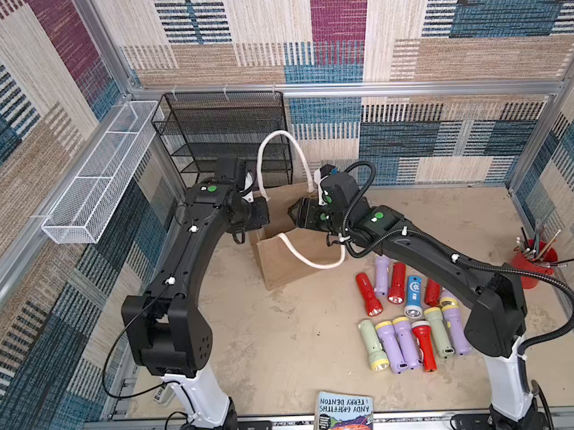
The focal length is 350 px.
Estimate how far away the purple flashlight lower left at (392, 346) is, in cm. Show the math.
Actual size: about 12.8 cm
Edges: (382, 321), (403, 372)
Apparent size = sqrt((403 - 382)^2 + (372 - 321)^2) = 55 px
Depth = focal length * actual size / apparent size = 350 * 12.8 / 55 = 81.5 cm
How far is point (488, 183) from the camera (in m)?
1.273
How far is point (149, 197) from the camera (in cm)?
107.4
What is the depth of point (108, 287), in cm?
86.4
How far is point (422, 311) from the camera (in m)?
0.907
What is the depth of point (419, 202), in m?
1.196
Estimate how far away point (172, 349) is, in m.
0.484
